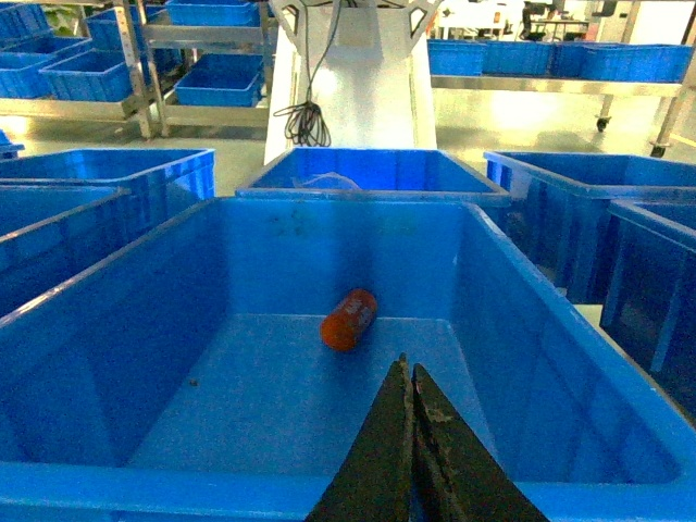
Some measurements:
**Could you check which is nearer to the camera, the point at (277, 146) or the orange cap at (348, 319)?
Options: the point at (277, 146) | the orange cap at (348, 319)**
the orange cap at (348, 319)

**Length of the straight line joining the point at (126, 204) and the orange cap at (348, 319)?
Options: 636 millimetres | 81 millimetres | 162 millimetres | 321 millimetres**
321 millimetres

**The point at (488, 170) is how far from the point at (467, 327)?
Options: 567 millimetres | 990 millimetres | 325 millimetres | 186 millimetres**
567 millimetres

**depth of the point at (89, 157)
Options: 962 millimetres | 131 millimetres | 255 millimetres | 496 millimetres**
962 millimetres

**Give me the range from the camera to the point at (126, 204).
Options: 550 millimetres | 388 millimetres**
550 millimetres

